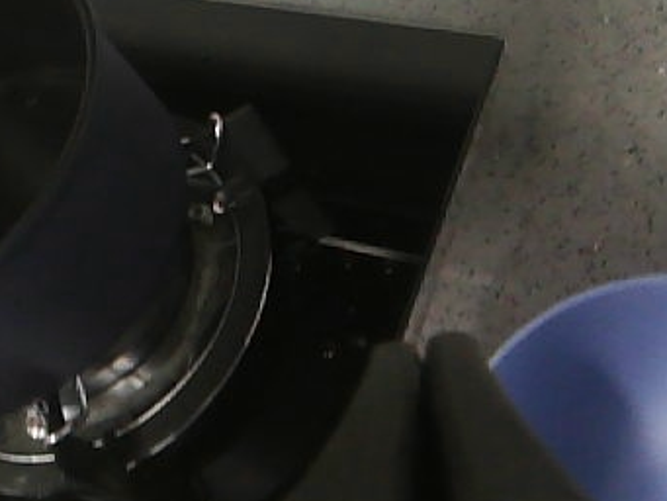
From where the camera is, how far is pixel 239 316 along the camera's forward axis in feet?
1.33

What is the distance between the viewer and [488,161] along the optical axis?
1.364 ft

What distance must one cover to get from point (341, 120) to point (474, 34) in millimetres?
75

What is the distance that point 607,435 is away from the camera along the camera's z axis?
334 mm

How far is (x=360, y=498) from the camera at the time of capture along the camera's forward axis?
81 millimetres

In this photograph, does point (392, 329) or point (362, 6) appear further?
point (362, 6)

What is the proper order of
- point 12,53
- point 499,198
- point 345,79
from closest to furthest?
point 12,53 < point 499,198 < point 345,79

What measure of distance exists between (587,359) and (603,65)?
0.516 ft

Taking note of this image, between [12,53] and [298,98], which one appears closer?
[12,53]

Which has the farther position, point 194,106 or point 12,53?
point 194,106

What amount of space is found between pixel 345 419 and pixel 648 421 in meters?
0.27

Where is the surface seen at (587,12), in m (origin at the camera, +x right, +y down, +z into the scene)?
(0.119, -0.111, 0.432)

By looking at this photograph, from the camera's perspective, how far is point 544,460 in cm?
8.5

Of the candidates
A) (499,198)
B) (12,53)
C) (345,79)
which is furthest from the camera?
(345,79)

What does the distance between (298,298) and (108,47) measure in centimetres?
13.5

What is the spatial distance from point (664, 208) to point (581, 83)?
2.87 inches

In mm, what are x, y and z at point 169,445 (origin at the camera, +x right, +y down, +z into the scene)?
(-64, 76, 398)

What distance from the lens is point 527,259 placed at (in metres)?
0.39

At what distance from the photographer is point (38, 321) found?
315mm

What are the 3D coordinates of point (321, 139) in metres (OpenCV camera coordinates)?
(-0.006, -0.051, 0.441)

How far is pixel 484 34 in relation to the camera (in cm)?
44.4

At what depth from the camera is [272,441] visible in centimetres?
38.6
